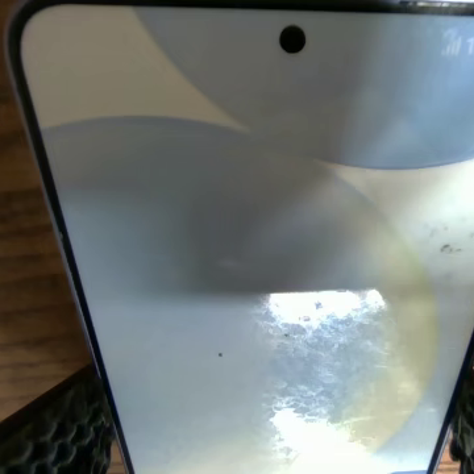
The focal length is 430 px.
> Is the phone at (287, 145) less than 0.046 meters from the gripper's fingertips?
No
